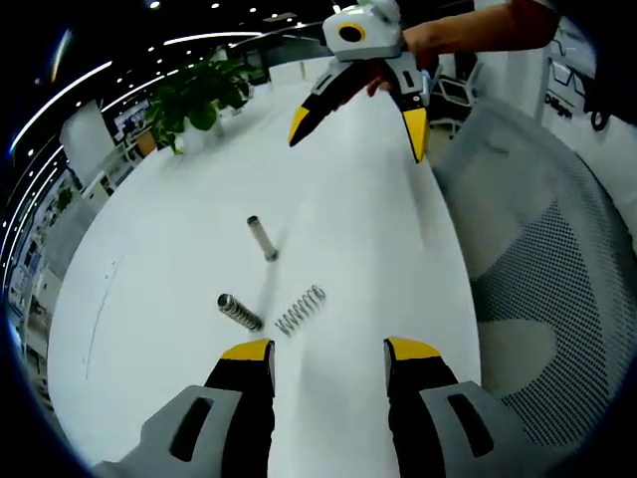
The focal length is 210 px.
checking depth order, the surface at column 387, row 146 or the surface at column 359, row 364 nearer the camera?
surface at column 359, row 364

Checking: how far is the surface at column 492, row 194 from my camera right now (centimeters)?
20.2

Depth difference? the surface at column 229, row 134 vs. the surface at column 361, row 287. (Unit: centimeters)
34.7

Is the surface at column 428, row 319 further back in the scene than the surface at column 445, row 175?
no

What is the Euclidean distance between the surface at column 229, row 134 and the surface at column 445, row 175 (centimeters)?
60.0

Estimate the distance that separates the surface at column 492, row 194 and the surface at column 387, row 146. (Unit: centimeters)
21.9

